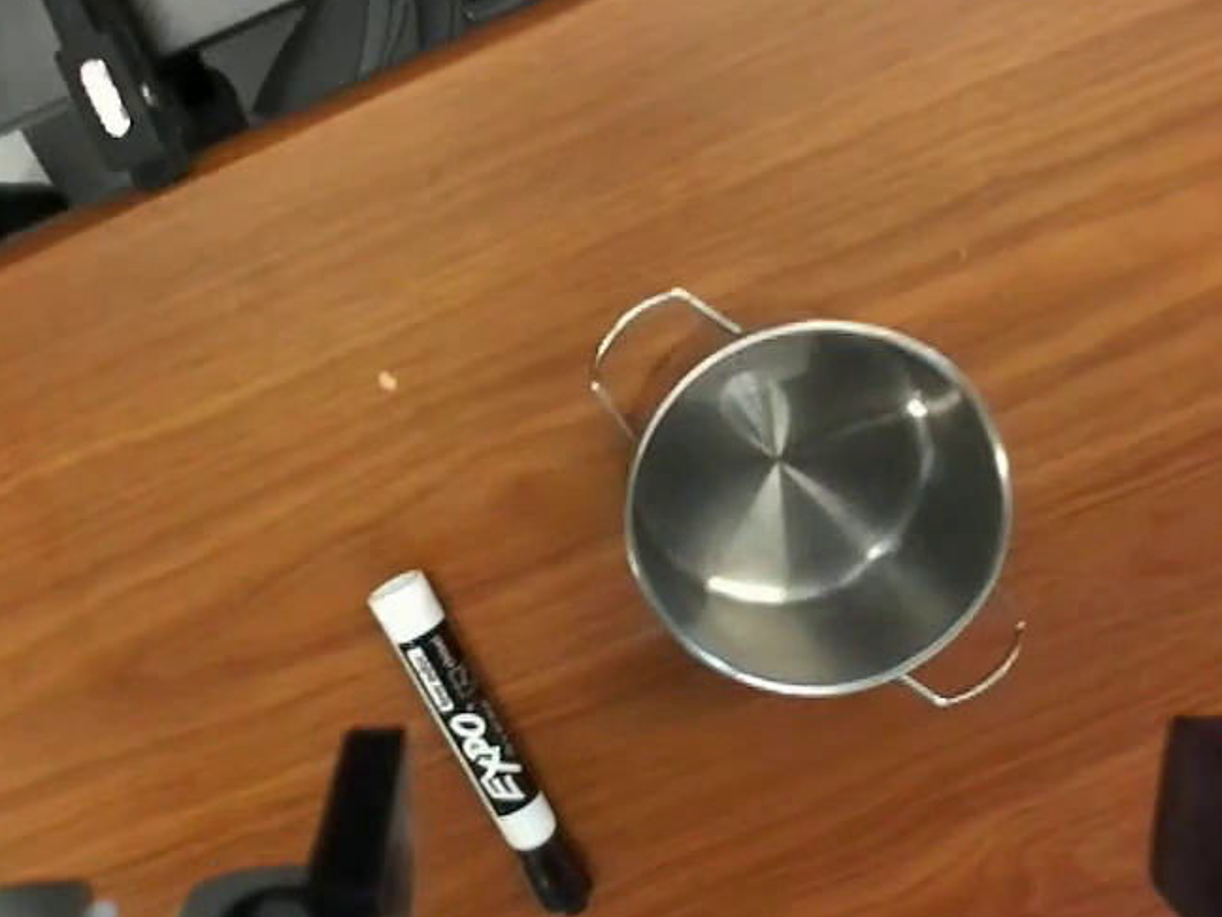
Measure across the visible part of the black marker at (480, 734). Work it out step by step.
Real size ≈ 12.2 cm
Edges: (391, 578), (579, 909)
Size in pixels = √((579 − 391)² + (909 − 578)²) = 381 px
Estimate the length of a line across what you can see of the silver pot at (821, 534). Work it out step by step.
Real size ≈ 10.8 cm
Edges: (626, 483), (1011, 516)
Size in pixels = √((1011 − 626)² + (516 − 483)²) = 386 px
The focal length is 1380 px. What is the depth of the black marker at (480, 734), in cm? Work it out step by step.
Depth = focal length × real size ÷ size in pixels = 1380 × 12.2 ÷ 381 = 44.2 cm
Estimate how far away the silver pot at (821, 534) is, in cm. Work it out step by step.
Depth = focal length × real size ÷ size in pixels = 1380 × 10.8 ÷ 386 = 38.6 cm
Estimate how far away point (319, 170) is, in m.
0.384
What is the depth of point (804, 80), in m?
0.375
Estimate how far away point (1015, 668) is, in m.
0.425
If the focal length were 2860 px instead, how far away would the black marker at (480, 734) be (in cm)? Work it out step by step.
Depth = focal length × real size ÷ size in pixels = 2860 × 12.2 ÷ 381 = 91.6 cm
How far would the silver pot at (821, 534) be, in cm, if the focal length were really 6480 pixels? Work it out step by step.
Depth = focal length × real size ÷ size in pixels = 6480 × 10.8 ÷ 386 = 181.3 cm
